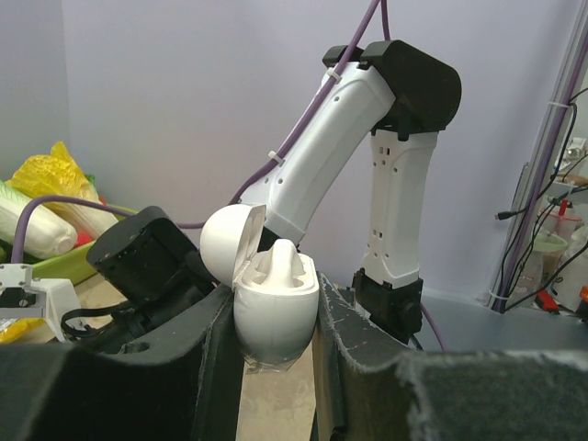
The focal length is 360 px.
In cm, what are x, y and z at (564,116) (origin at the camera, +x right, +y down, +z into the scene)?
(47.1, -19.1, 63.0)

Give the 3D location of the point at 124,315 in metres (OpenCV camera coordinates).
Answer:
(-0.149, 0.078, 0.303)

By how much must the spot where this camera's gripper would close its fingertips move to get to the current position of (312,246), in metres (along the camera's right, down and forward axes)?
(0.037, 0.028, 0.665)

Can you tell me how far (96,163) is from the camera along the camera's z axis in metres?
0.855

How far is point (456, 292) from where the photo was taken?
0.777 m

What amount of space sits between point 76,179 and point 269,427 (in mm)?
538

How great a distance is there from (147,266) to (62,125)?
2.446 feet

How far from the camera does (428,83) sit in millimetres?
350

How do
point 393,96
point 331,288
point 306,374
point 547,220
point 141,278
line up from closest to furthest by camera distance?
point 331,288, point 141,278, point 393,96, point 306,374, point 547,220

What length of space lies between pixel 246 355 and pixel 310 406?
0.389 meters

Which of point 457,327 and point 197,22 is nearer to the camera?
point 457,327

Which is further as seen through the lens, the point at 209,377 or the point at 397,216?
the point at 397,216

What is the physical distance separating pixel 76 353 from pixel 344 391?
32 millimetres

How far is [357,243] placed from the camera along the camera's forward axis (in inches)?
31.16

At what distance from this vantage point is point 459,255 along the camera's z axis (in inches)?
29.83

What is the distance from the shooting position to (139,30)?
751 mm

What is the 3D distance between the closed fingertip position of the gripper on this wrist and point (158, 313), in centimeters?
19.4

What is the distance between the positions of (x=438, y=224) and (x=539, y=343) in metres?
0.280

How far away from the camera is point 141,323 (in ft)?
0.973

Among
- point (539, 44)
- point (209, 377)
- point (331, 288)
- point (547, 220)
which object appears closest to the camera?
point (209, 377)

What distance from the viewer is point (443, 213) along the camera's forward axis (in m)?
0.740

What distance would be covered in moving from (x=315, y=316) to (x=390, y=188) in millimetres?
328

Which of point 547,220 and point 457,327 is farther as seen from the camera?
point 547,220

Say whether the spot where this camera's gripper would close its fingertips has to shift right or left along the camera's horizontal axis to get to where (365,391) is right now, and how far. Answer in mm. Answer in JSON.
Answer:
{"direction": "right", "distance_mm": 16}

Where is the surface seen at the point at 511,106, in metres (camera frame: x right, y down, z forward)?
(0.395, -0.219, 0.663)

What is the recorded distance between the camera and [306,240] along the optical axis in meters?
0.812

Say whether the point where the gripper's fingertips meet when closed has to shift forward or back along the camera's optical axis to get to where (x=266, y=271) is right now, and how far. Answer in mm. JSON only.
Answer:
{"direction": "back", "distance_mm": 38}
